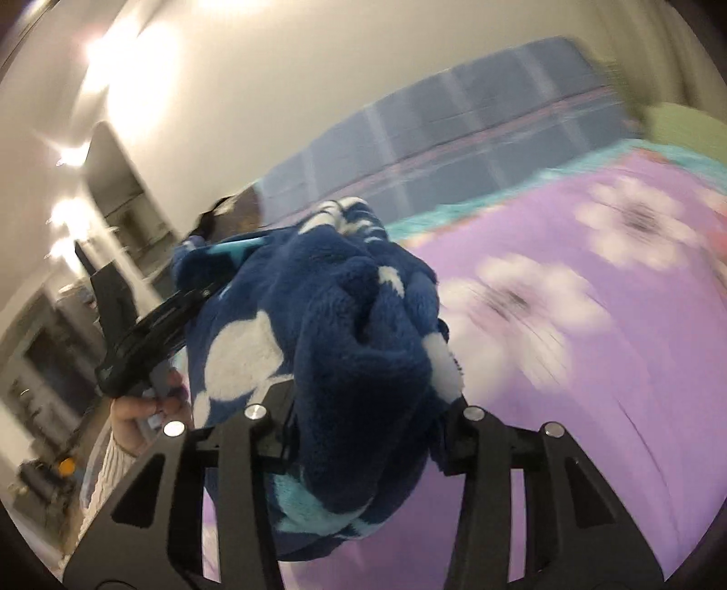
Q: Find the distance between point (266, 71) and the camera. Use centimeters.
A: 92.7 centimeters from the camera.
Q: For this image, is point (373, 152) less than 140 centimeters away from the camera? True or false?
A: true
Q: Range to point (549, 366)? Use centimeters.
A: Depth: 21.9 centimeters.
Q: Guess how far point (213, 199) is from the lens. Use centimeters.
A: About 138.2 centimeters.
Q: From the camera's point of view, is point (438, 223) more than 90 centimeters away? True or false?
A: false
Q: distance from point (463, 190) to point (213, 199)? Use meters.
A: Estimated: 1.325 meters.
